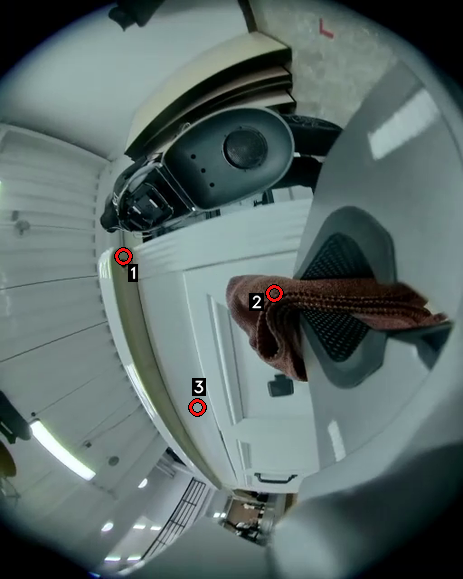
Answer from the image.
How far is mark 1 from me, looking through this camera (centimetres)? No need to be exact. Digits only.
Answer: 17
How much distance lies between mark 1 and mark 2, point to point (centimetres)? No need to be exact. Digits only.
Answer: 21
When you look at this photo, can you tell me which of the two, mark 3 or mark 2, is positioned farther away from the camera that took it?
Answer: mark 3
